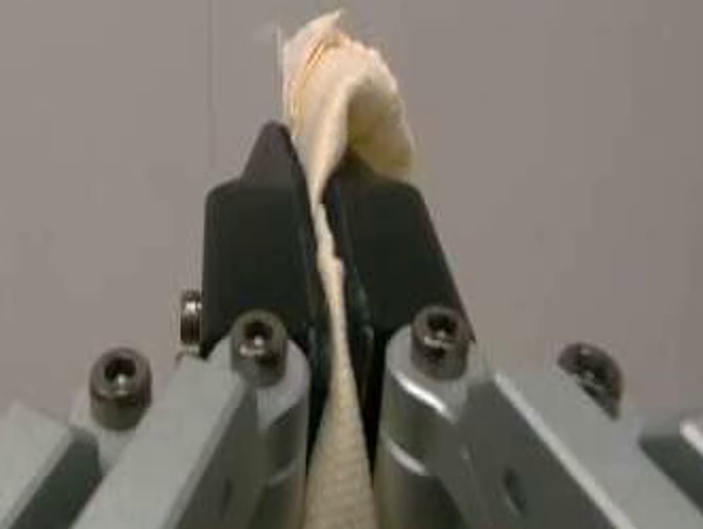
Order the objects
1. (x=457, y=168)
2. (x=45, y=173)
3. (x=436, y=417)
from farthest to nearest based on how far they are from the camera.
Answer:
(x=457, y=168) > (x=45, y=173) > (x=436, y=417)

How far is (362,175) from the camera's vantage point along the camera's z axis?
0.13 meters

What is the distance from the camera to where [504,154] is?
661mm

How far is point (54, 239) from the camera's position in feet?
1.64

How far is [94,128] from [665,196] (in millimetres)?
566

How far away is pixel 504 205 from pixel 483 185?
0.03m

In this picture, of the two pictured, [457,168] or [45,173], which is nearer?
[45,173]

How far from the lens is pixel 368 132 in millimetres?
134

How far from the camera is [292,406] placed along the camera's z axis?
0.09 m

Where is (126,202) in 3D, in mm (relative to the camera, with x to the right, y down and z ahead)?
(-176, -35, 519)

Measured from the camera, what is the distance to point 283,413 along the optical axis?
90mm

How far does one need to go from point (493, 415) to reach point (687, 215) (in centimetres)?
75.5

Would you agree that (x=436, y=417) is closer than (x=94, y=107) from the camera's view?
Yes

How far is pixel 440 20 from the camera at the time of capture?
0.61 metres

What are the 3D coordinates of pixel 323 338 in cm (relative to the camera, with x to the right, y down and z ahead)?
(-0.5, 0.8, 10.3)

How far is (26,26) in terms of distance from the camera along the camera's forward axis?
464mm

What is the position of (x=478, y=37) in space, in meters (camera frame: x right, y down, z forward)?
(0.110, -0.152, 0.628)

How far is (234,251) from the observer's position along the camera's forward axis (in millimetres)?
107

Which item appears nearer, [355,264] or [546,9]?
[355,264]

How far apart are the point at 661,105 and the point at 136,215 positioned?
520 mm

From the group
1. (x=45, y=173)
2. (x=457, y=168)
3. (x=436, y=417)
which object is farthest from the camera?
(x=457, y=168)

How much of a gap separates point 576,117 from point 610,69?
50 millimetres

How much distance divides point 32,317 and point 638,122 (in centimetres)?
57.9
